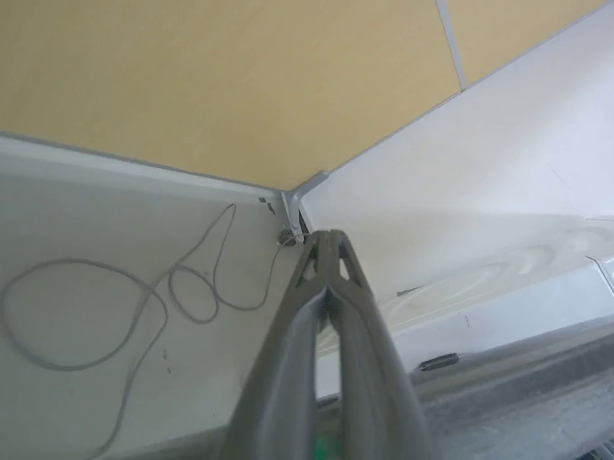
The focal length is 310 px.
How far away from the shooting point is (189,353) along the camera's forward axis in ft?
2.349

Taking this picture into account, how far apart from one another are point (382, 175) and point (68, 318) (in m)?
0.941

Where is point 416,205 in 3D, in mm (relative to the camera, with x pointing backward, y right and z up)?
(-1037, 370, 83)

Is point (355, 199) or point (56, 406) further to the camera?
point (355, 199)

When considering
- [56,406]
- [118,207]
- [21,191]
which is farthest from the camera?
[118,207]

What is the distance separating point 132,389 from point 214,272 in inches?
13.40

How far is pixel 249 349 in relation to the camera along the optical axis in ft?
2.732

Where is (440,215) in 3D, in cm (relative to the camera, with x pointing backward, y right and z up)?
(-98.8, 43.6, 4.6)

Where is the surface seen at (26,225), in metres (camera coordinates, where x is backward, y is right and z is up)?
(-0.604, -0.521, 0.009)

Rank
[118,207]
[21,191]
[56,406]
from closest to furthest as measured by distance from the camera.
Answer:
[56,406] → [21,191] → [118,207]

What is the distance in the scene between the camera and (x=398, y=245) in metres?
1.072

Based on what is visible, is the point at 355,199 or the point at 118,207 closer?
the point at 118,207

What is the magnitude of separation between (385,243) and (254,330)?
0.530 m

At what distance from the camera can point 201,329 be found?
0.767 metres

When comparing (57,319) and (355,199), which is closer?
(57,319)

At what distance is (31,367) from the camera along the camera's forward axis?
50.8 centimetres

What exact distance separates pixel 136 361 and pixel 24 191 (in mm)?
397

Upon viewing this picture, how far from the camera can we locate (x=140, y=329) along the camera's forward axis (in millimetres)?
667

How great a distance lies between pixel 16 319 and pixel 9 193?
0.243 meters

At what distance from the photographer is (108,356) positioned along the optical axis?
23.67 inches

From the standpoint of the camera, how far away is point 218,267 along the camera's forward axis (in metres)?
0.901

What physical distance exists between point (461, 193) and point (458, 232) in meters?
0.127

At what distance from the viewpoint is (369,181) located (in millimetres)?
1134
